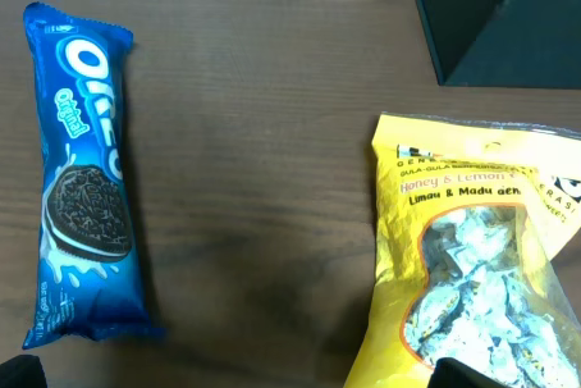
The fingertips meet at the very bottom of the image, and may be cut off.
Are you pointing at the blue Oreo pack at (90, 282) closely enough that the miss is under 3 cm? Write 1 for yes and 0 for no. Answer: 0
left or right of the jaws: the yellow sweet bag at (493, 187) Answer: Right for the yellow sweet bag at (493, 187).
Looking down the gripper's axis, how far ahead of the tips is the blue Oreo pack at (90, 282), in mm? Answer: That'd be 66 mm.
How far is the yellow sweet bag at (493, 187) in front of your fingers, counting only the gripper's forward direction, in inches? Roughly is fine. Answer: 4 in more.
